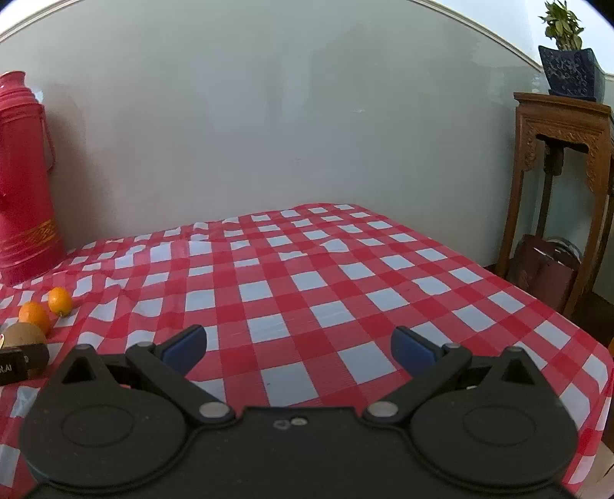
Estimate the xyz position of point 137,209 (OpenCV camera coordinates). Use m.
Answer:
(-0.300, -0.093, 0.462)

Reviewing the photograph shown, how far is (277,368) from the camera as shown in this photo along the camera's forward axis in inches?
7.17

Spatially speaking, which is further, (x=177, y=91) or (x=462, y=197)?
(x=462, y=197)

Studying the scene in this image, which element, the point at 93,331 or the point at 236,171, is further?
the point at 236,171

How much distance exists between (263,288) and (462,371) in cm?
22.7

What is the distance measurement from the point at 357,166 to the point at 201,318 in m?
0.461

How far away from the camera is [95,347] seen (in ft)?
0.601

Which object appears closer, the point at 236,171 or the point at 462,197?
the point at 236,171

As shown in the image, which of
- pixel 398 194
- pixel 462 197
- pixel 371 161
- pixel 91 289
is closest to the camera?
pixel 91 289

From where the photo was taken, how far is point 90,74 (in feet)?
1.089

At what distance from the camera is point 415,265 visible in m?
0.306

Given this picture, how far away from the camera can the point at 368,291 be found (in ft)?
0.866

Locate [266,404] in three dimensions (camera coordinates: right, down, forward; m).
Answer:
(-0.020, 0.086, 0.154)

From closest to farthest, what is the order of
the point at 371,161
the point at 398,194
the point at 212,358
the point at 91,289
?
the point at 212,358, the point at 91,289, the point at 371,161, the point at 398,194

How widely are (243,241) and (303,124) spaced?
0.887ft

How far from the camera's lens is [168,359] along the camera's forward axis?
0.092 meters

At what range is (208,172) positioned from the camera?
0.484 m

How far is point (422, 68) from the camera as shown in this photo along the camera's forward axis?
0.517 meters

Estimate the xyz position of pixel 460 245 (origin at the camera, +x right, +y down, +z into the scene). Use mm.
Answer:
(479, -44, 754)

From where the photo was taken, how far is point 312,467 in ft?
0.134

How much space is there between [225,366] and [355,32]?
2.078 ft

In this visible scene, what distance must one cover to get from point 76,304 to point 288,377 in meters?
0.255

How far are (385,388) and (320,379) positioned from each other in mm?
42
